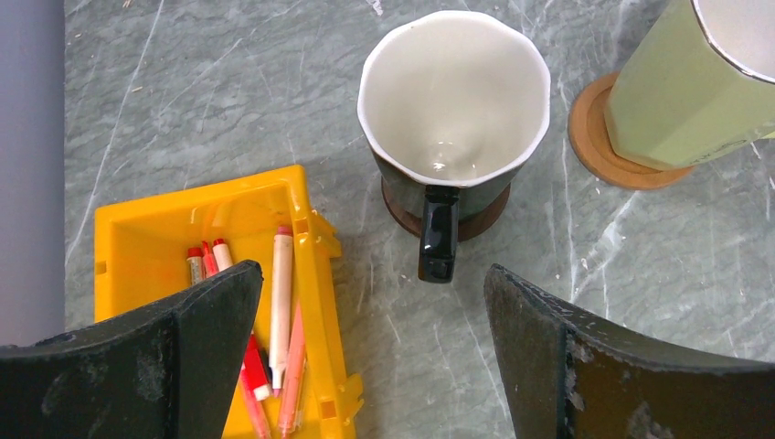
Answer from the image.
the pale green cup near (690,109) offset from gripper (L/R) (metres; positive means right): 0.152
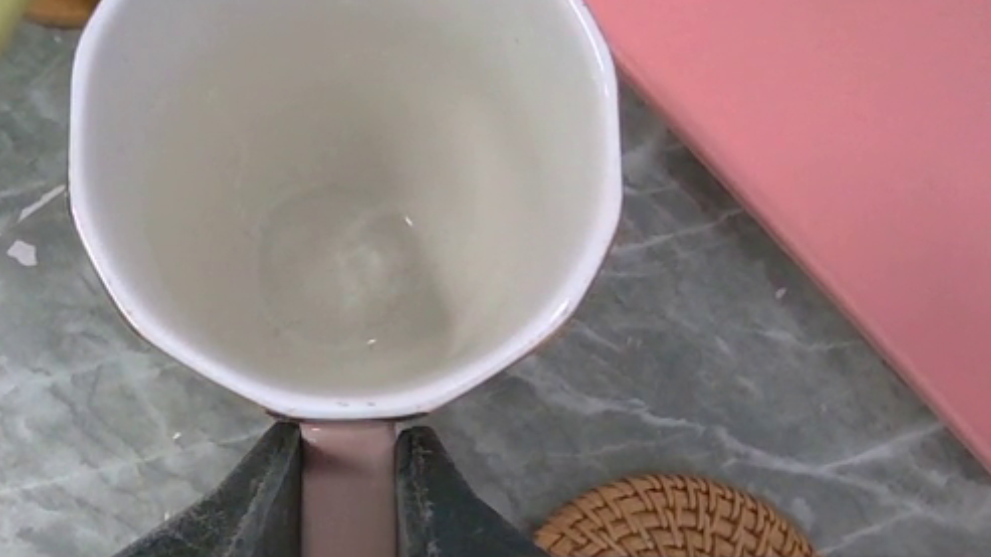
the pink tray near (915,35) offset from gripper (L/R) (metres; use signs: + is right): 0.159
